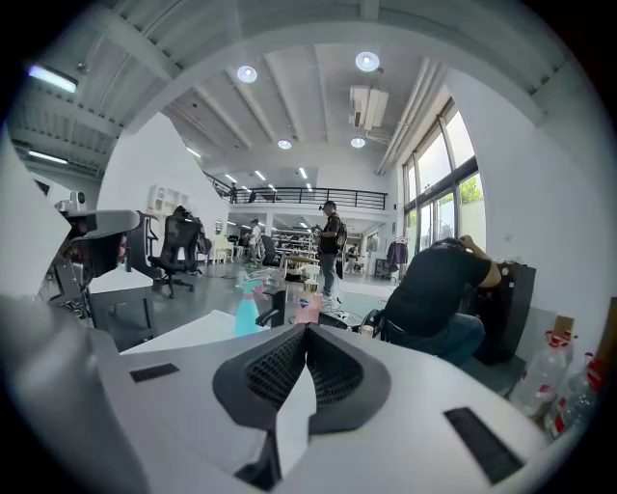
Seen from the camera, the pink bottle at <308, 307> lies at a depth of forty centimetres.
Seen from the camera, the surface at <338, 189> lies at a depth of six hundred fifty centimetres.
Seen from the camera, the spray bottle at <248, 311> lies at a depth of forty-three centimetres.
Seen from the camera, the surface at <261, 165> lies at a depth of six hundred seventy centimetres.
